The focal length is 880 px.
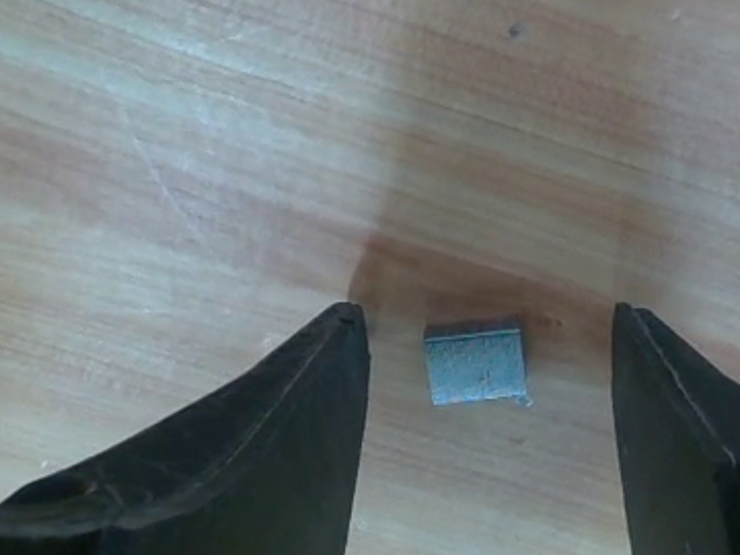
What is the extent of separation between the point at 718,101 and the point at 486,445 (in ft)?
0.24

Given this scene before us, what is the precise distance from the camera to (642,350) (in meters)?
0.12

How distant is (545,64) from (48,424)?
0.360 ft

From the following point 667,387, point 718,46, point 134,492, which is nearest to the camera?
point 134,492

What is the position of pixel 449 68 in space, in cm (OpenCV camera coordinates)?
(1.3, -3.3, 13.8)

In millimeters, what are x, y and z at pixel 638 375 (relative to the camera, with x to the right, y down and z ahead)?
(36, 13, 115)

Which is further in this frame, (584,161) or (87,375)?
(87,375)

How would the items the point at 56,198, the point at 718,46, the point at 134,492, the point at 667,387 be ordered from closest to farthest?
the point at 134,492 → the point at 667,387 → the point at 718,46 → the point at 56,198

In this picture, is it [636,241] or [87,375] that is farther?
[87,375]

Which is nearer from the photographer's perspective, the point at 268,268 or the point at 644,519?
the point at 644,519

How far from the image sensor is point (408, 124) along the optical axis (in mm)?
142

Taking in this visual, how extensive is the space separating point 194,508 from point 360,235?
3.32 inches

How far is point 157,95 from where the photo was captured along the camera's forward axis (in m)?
0.15

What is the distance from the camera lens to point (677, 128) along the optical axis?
0.14 m

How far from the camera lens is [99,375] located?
0.17 meters

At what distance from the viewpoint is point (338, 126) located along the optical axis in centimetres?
14.4

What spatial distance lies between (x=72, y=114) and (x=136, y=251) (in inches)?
0.97

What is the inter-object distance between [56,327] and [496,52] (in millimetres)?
90

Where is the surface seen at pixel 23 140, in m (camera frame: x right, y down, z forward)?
(-0.056, -0.023, 0.151)

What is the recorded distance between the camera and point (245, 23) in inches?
5.49

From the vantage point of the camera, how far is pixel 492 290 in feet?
0.49

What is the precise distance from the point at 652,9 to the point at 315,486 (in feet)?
0.28

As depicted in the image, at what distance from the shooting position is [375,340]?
0.16m
